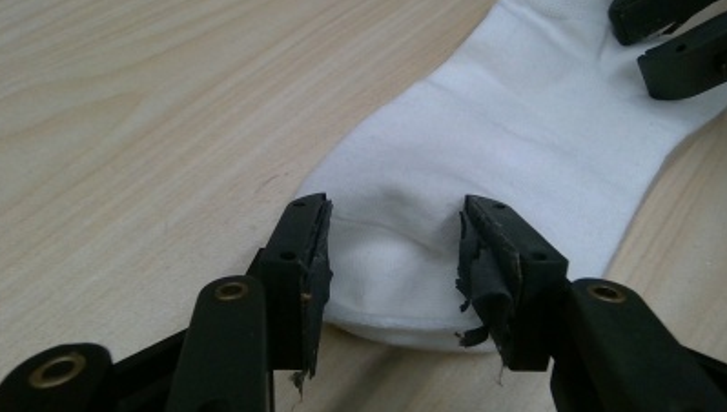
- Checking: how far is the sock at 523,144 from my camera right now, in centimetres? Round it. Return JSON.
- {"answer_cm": 13}
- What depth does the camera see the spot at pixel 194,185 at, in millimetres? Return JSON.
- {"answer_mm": 124}
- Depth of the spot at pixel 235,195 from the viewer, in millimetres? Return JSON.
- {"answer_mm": 123}
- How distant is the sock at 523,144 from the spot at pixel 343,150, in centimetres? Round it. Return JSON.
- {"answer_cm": 6}
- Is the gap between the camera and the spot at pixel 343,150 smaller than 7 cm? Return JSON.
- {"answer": false}
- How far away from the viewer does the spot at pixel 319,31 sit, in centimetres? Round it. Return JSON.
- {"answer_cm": 16}
